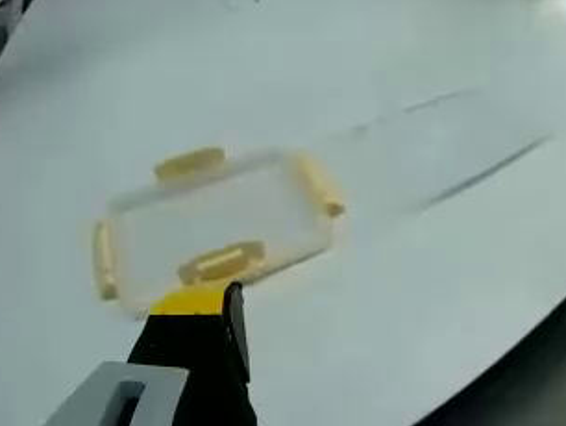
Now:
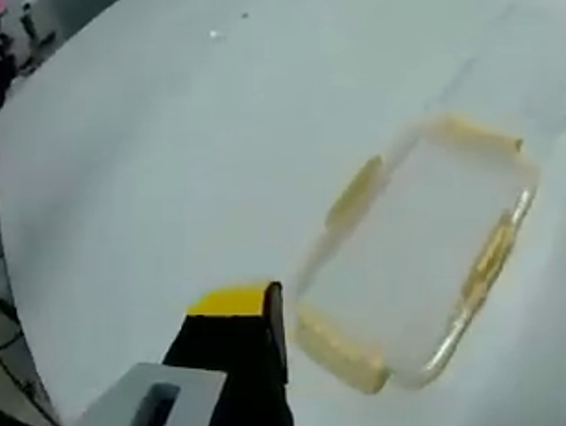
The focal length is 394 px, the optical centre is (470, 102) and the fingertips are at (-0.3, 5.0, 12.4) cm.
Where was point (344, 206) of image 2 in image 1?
[172, 170]
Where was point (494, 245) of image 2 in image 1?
[224, 259]
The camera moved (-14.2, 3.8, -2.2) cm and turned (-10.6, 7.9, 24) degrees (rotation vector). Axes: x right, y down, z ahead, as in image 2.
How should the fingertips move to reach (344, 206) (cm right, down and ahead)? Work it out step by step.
Same point in image 1: (172, 170)
Lens distortion: too large to triangulate
Depth by eye ~ 24.1 cm
Right of the camera ~ -8.2 cm
Down from the camera ~ 6.8 cm
Offset = (right, down, depth) - fingertips = (-8.2, 6.8, 24.1) - (-0.3, 5.0, 12.4) = (-7.9, 1.8, 11.7) cm
Between the fingers? no
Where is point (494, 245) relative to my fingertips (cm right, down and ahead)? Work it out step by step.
Same point in image 1: (224, 259)
Lens distortion: too large to triangulate
Depth by eye ~ 21.0 cm
Right of the camera ~ 1.3 cm
Down from the camera ~ 8.0 cm
Offset = (right, down, depth) - fingertips = (1.3, 8.0, 21.0) - (-0.3, 5.0, 12.4) = (1.6, 3.0, 8.6) cm
Between the fingers? no
